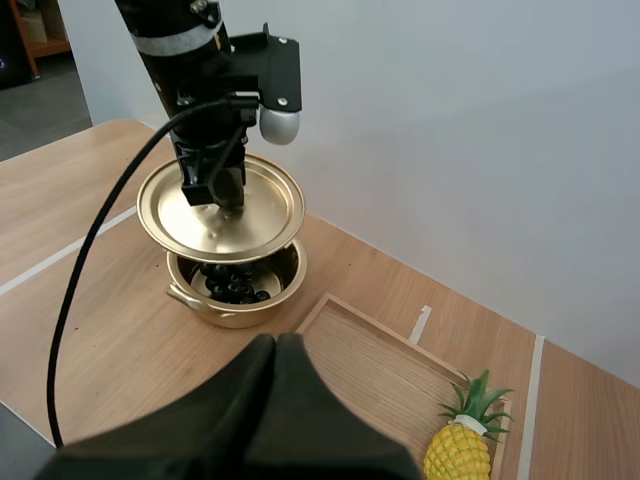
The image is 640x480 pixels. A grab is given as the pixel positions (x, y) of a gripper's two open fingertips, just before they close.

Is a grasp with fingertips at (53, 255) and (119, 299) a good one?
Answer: No

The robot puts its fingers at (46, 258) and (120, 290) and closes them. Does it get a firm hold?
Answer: No

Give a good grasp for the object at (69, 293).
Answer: [[18, 349], [97, 260]]

